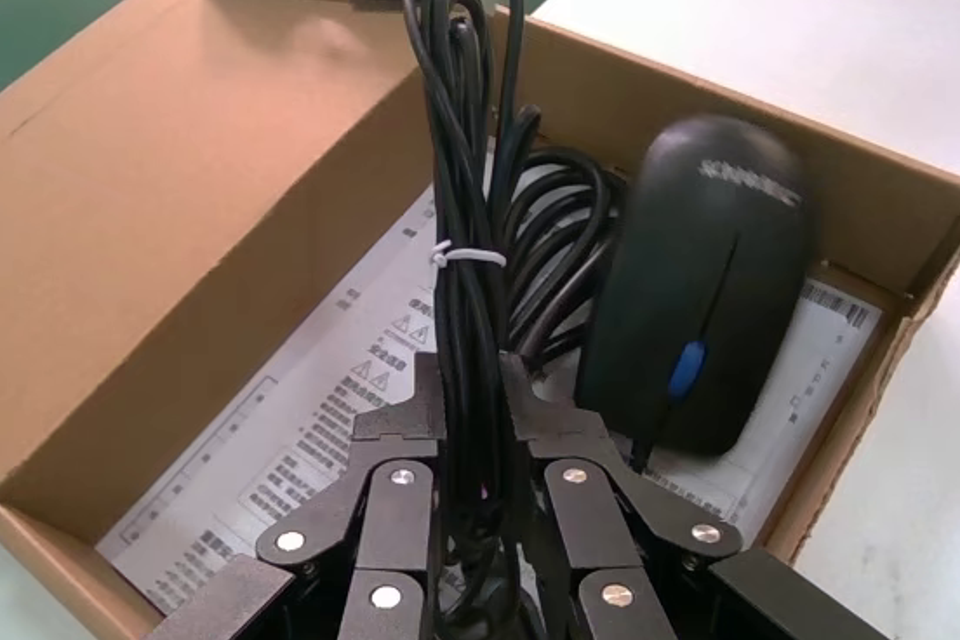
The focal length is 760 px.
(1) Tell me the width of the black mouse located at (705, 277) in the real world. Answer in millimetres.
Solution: 54 mm.
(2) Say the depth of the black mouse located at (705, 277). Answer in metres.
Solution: 0.214 m.
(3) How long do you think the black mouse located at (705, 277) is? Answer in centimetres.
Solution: 9.9 cm.
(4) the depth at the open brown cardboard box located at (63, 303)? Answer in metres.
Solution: 0.259 m.
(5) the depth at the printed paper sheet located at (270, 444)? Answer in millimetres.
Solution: 268 mm.
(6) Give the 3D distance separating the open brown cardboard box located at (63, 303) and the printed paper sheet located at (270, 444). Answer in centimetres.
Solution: 8.6 cm.
